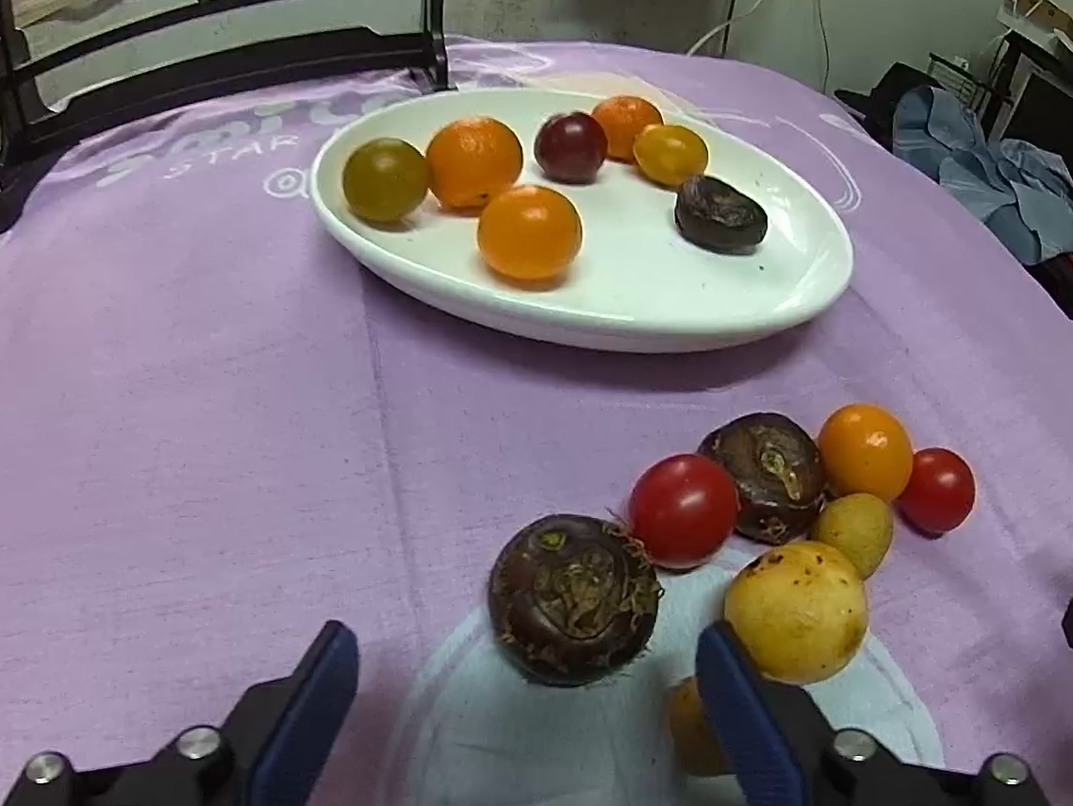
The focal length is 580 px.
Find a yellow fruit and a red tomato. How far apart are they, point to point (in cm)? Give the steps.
Yellow fruit: pixel (797, 610), depth ≈ 12.0 cm
Red tomato: pixel (684, 508), depth ≈ 14.3 cm
Gap in the image plane ≈ 3.2 cm
Depth gap = 14.3 - 12.0 = 2.3 cm
Straight-line distance = √(gap in the image plane² + depth gap²) = √(3.2² + 2.3²) = 3.9 cm
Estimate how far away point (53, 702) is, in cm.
11.1
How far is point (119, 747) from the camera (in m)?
0.109
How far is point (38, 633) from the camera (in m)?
0.121
